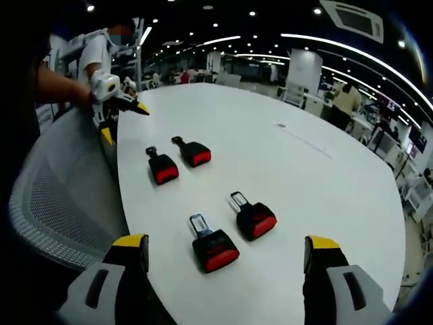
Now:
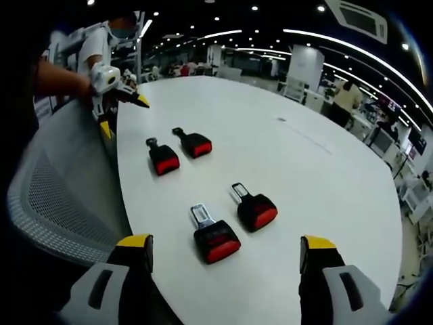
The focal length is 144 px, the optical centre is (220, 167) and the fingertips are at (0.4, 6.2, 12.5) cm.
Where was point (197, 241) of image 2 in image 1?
[196, 250]
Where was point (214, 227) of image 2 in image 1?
[213, 237]
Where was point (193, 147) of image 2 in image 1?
[192, 156]
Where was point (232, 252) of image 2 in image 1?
[231, 261]
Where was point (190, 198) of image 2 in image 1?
[189, 207]
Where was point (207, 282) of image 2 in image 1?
[206, 290]
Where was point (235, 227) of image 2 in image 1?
[233, 236]
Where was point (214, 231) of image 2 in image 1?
[213, 240]
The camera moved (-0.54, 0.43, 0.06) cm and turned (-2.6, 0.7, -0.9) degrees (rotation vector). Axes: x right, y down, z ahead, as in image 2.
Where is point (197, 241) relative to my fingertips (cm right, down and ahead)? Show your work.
In image 1: (196, 250)
Lens distortion: too large to triangulate
Depth by eye ~ 16.8 cm
Right of the camera ~ -3.0 cm
Down from the camera ~ 9.6 cm
Offset = (right, down, depth) - fingertips = (-3.0, 9.6, 16.8) - (0.4, 6.2, 12.5) = (-3.4, 3.4, 4.3) cm
Between the fingers? no
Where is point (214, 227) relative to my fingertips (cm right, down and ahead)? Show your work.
In image 1: (213, 237)
Lens distortion: small
Corrected for the turn = (213, 237) rotated by (2.6, -0.7, 0.9) degrees = (210, 229)
Parallax in x = 210 - 214 = -4 px, too small to triangulate
Depth by eye ~ 17.8 cm
Right of the camera ~ -0.8 cm
Down from the camera ~ 8.0 cm
Offset = (right, down, depth) - fingertips = (-0.8, 8.0, 17.8) - (0.4, 6.2, 12.5) = (-1.2, 1.8, 5.3) cm
Between the fingers? no
